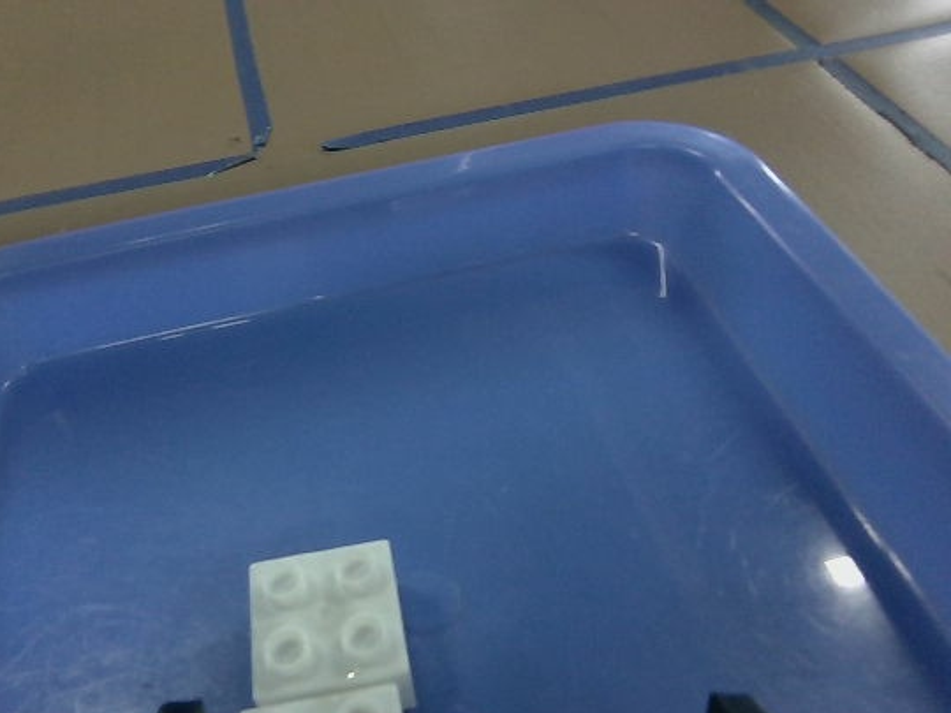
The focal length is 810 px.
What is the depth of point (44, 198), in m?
0.329
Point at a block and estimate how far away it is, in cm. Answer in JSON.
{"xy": [326, 624], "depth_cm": 17.3}
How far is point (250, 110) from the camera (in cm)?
36.1
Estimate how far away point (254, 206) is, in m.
0.256
